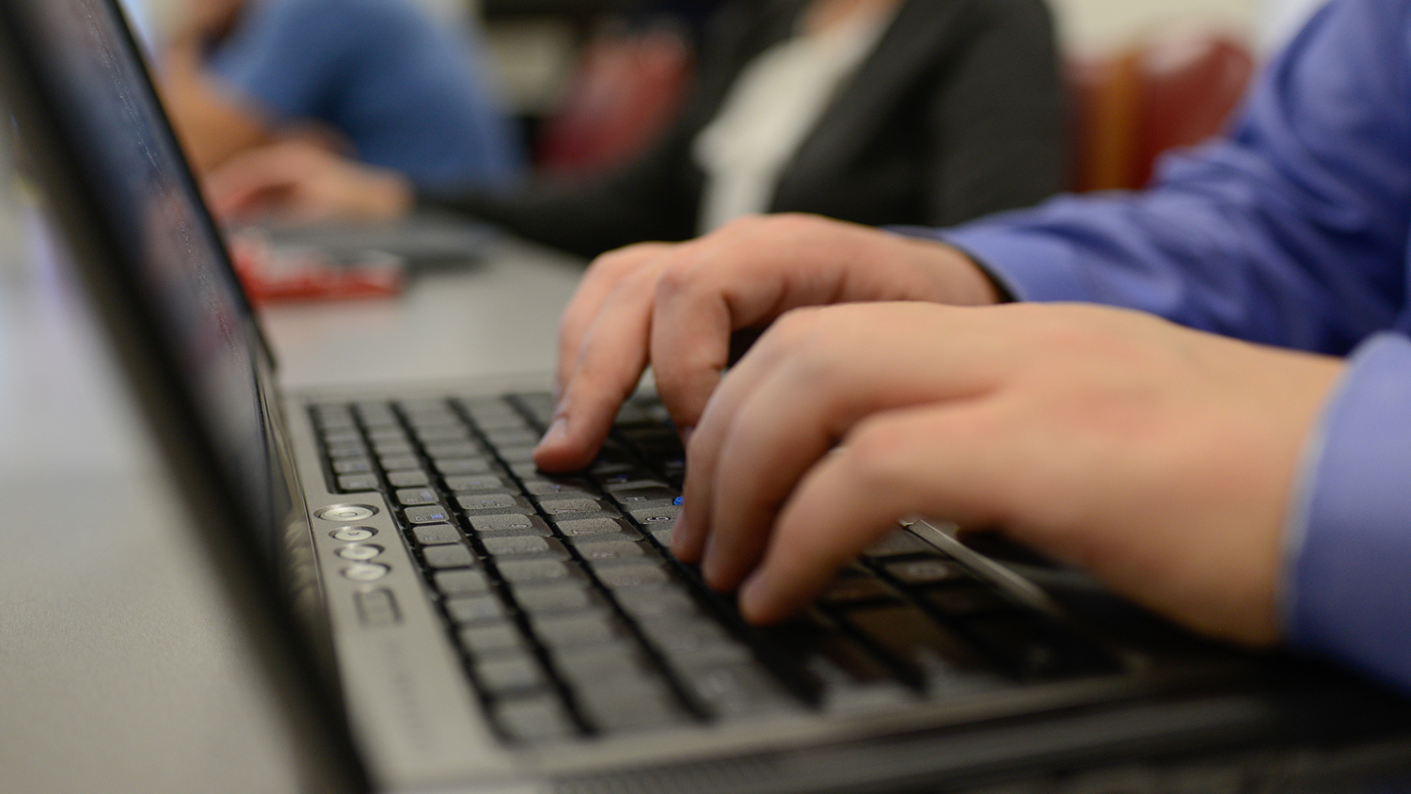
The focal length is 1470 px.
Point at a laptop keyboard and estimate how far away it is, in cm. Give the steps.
Location: (649, 613)
Opposite edges: (333, 484), (1106, 670)
Size in pixels = sqrt((1106 - 333)**2 + (670 - 484)**2) = 795 px
Real size ~ 20.0 cm
Distance from the camera = focal length * real size / size in pixels = 1470 * 20.0 / 795 = 37.0 cm
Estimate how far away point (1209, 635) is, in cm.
34.9
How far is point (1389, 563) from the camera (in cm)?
34.2
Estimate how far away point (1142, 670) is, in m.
0.340
